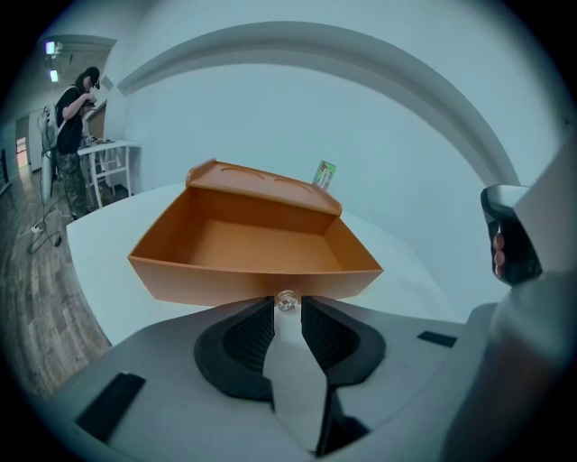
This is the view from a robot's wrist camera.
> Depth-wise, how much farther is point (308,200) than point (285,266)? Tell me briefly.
Something like 3.2 cm.
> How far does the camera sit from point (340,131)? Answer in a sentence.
Its depth is about 46.1 cm.
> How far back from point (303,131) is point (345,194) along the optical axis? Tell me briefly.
About 8.9 cm further away.
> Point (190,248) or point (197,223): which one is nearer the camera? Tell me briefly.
point (190,248)
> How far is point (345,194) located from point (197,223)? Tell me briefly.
About 57.3 cm, straight-line.
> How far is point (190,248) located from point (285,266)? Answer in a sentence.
The distance is about 12.1 cm.
